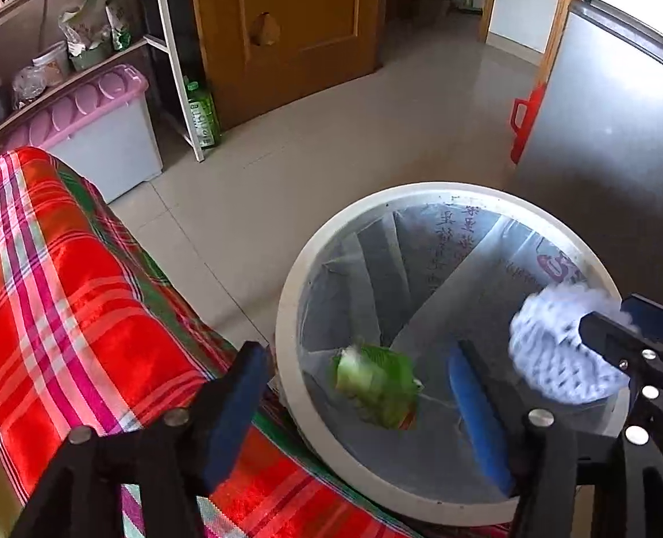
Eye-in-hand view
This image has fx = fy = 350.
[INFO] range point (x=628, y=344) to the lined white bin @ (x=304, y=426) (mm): 157
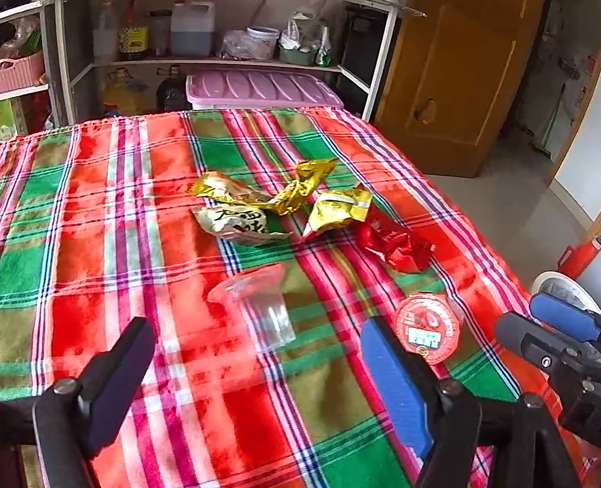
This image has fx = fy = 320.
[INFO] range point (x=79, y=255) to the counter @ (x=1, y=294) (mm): 69
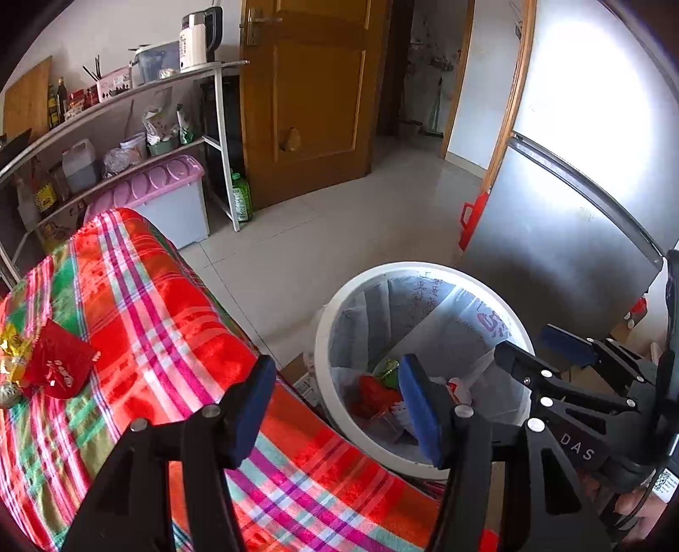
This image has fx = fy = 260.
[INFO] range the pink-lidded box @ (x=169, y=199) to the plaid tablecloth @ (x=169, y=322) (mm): 853
